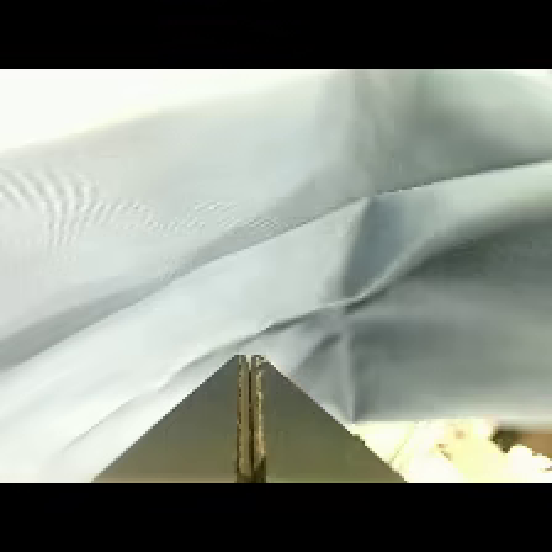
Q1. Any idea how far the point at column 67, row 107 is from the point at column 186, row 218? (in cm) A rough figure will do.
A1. approximately 6 cm

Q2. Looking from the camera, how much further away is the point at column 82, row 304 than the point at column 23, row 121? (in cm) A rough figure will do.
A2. approximately 3 cm

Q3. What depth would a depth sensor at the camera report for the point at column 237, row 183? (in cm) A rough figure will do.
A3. approximately 24 cm

